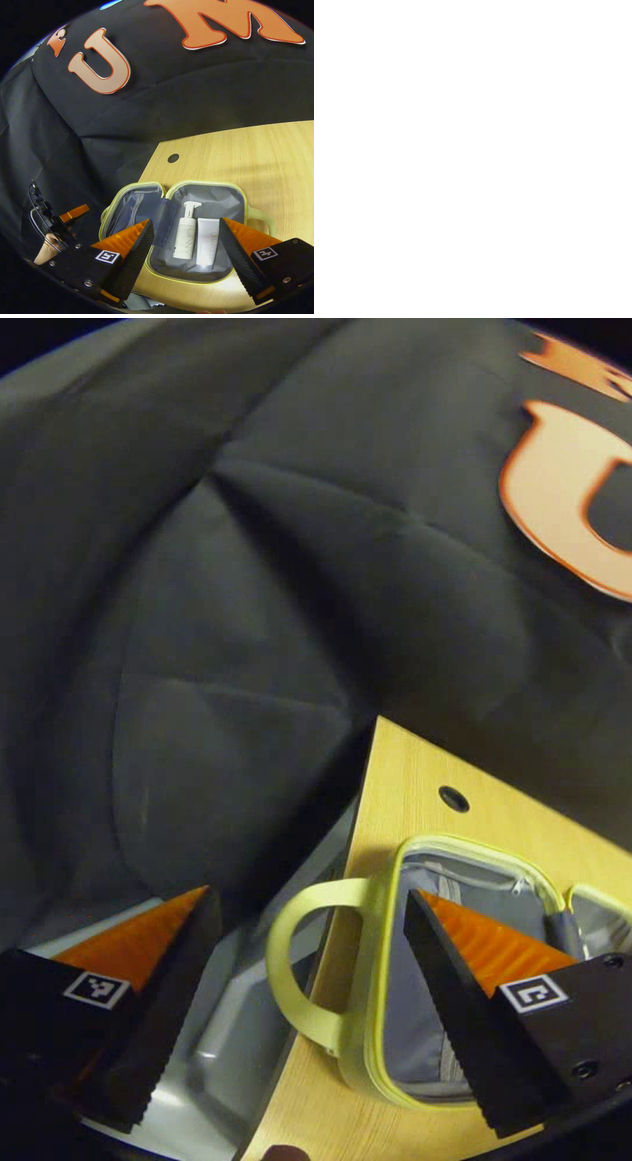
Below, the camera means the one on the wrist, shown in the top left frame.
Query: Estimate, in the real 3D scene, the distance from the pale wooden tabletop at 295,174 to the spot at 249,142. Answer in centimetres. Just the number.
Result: 21.4
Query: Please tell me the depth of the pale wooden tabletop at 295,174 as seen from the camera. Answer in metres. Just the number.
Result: 0.241
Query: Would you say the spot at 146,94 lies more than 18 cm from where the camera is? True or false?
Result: true
